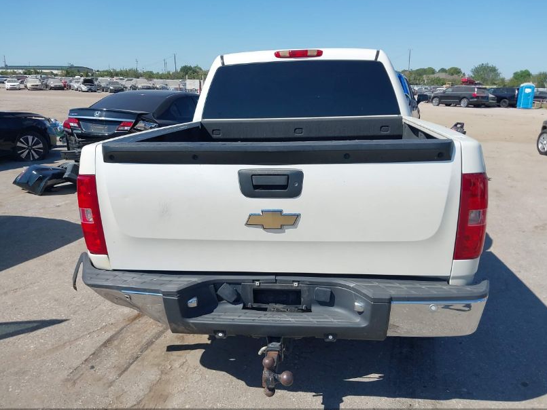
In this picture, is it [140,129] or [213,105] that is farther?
[140,129]

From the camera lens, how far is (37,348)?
3.63 metres

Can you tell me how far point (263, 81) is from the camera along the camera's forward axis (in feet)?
14.5

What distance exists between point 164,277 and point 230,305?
0.43 m

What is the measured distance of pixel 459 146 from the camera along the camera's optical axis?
7.93 ft

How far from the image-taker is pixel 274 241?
2623 millimetres

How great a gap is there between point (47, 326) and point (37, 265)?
5.00 ft

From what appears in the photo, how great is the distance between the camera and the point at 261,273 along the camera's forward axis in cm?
272

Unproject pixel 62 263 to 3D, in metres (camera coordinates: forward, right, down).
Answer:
(5.31, -2.46, 0.68)

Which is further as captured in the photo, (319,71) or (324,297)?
(319,71)

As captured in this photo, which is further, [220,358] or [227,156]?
[220,358]

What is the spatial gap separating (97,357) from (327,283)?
2.01 metres

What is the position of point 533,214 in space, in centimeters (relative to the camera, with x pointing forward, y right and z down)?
(728, 418, 15)

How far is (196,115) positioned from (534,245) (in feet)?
15.2

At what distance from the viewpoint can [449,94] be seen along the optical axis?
124ft

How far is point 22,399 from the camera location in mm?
3048

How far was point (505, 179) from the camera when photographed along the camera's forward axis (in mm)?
9806

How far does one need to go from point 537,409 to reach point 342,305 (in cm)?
151

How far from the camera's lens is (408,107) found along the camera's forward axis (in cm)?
435

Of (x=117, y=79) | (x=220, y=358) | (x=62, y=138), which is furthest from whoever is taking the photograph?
(x=117, y=79)

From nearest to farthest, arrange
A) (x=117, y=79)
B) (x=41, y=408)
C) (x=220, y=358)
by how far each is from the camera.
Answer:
(x=41, y=408) → (x=220, y=358) → (x=117, y=79)

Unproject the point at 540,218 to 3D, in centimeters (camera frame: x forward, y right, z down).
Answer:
(704, 415, 22)

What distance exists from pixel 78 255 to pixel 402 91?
414 centimetres
